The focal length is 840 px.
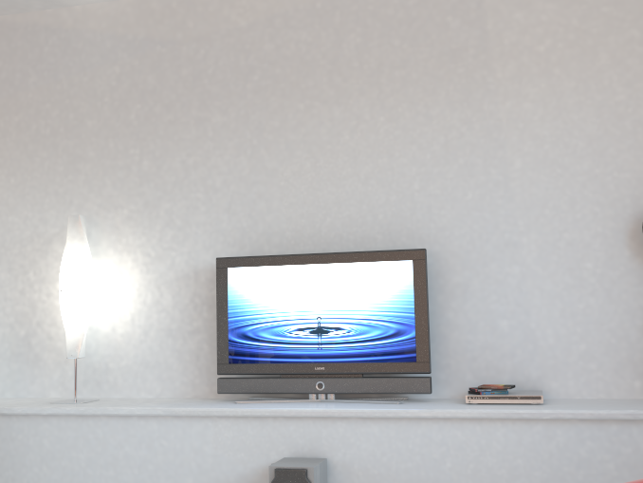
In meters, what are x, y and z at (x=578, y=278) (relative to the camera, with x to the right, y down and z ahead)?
(1.56, 0.22, 5.13)

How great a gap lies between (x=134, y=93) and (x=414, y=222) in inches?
87.7

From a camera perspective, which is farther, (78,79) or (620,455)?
(78,79)

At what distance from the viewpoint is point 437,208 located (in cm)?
538

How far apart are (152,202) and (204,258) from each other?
563mm

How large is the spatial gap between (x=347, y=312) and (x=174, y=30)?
7.87 ft

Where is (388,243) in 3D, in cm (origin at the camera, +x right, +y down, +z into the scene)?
(43, 1, 543)

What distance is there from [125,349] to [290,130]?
74.6 inches

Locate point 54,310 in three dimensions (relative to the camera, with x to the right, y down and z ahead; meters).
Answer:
(-1.91, 0.49, 5.98)

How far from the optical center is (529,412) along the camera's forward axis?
14.8 ft

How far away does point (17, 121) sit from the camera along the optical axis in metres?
6.19

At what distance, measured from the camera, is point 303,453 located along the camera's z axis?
4.84 meters

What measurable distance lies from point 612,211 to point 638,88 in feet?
2.51

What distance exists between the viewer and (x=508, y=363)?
519 cm

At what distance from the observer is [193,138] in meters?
5.83

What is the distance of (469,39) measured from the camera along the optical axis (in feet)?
17.8

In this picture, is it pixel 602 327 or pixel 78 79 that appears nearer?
pixel 602 327

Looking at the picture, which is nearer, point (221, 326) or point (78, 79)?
point (221, 326)

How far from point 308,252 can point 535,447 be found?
6.22 feet

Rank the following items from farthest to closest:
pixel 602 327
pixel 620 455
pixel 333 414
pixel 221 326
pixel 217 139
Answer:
pixel 217 139
pixel 221 326
pixel 602 327
pixel 333 414
pixel 620 455

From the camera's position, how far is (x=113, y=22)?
607 centimetres

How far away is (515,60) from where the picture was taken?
5335 mm

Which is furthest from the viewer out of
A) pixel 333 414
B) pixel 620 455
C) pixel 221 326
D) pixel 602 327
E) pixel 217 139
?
pixel 217 139
